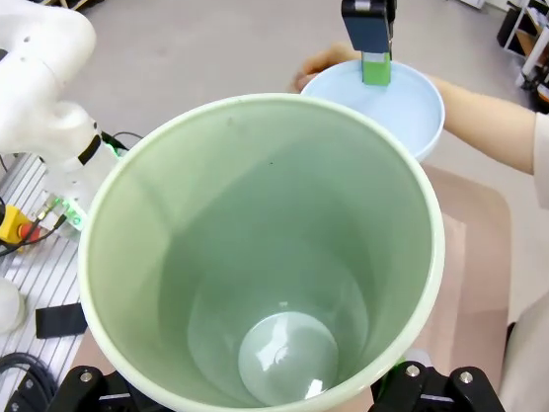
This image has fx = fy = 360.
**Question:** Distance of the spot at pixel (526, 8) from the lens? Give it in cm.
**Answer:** Approximately 191.3 centimeters

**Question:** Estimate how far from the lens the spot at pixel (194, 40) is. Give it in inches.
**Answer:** Approximately 85.4 inches

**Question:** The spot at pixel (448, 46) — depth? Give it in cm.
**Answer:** Approximately 224.5 centimeters

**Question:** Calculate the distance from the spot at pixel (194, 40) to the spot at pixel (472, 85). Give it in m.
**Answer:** Approximately 1.867 meters

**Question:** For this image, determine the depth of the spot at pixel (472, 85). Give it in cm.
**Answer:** Approximately 202.9 centimeters

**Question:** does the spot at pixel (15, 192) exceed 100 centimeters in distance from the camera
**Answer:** No

